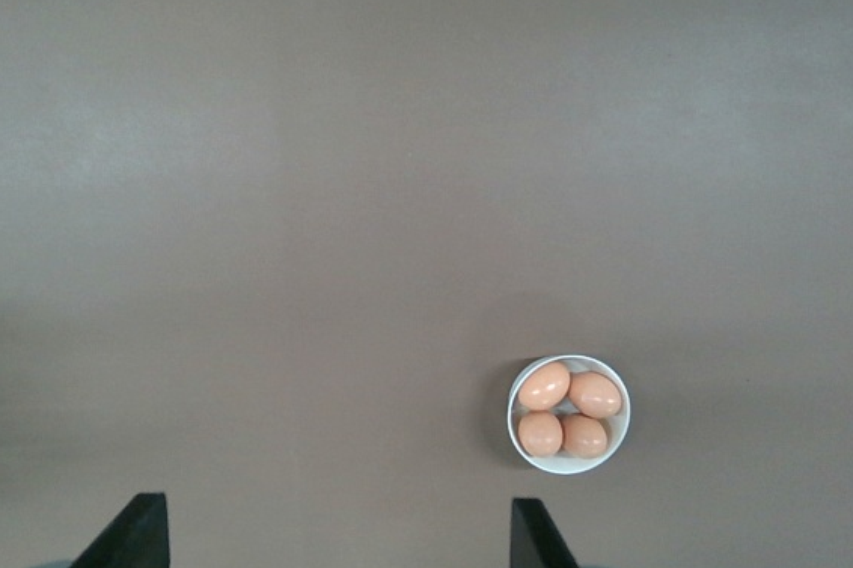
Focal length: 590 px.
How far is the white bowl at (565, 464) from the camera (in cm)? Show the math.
Physical size: about 12.2 cm
Edges: (507, 414), (629, 414)
Apparent size = 629 - 507 = 122 px
Depth = focal length * physical size / apparent size = 590 * 12.2 / 122 = 59.0 cm
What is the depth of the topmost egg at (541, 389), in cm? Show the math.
Physical size: about 5.4 cm
Edges: (522, 403), (568, 372)
Apparent size = sqrt((568 - 522)^2 + (403 - 372)^2) = 55 px
Depth = focal length * physical size / apparent size = 590 * 5.4 / 55 = 57.9 cm
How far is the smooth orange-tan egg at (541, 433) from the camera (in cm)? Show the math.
Physical size: about 4.3 cm
Edges: (541, 412), (541, 457)
Apparent size = 457 - 412 = 45 px
Depth = focal length * physical size / apparent size = 590 * 4.3 / 45 = 56.4 cm
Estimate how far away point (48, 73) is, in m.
0.548
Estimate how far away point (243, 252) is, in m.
0.576
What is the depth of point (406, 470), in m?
0.613
